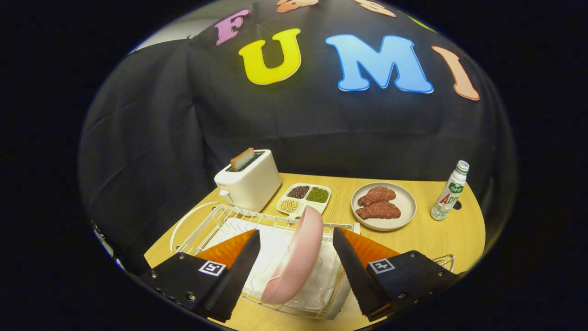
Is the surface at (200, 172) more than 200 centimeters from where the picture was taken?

No.

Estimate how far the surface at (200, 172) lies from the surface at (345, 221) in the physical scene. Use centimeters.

90.4 centimeters.

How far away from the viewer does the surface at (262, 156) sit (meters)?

0.492 meters.

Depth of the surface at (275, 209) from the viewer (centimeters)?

45.4 centimeters.

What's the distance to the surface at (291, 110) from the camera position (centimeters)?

56.8 centimeters.

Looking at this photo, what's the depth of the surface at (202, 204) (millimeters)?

519 millimeters.

